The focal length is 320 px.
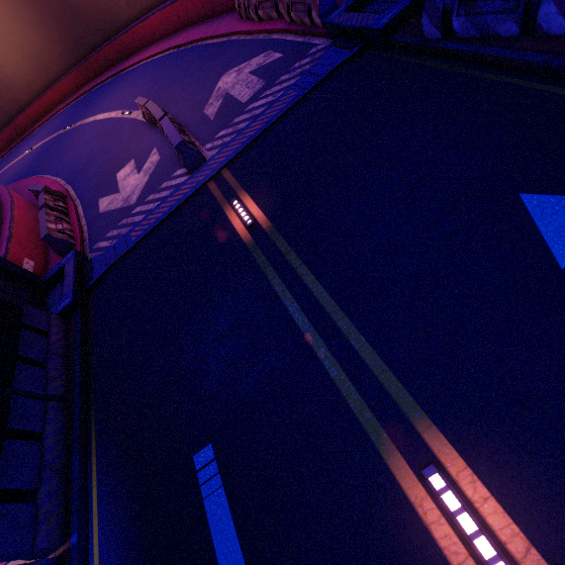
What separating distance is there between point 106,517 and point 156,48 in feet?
78.9

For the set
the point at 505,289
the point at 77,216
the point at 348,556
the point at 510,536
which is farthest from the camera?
the point at 77,216

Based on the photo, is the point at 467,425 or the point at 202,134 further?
the point at 202,134

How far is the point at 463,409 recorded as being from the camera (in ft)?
11.0

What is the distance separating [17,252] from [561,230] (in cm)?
1346

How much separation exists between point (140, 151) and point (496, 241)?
12.6 m

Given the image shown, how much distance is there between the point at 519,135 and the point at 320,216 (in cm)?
305

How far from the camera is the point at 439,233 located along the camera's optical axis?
14.9 feet

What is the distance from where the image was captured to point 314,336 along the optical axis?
15.2ft

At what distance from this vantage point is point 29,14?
23.8 m

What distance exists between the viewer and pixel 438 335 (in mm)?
3841

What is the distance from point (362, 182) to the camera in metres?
5.74

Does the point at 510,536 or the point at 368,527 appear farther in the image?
the point at 368,527

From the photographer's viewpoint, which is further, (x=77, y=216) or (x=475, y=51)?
(x=77, y=216)

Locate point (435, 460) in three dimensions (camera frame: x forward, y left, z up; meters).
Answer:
(3.24, -1.56, -1.83)

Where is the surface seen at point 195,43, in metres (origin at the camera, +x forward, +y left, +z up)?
(16.39, 4.46, 12.13)

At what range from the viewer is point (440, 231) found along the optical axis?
14.9ft

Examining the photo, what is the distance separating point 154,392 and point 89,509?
203 cm

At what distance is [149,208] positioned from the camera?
9452 mm

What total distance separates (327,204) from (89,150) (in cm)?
1599

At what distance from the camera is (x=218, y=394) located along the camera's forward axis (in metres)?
4.90

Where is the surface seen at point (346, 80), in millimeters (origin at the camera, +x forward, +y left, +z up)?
(7674, -1489, 4721)

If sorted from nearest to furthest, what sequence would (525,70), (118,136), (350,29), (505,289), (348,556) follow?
(348,556) → (505,289) → (525,70) → (350,29) → (118,136)
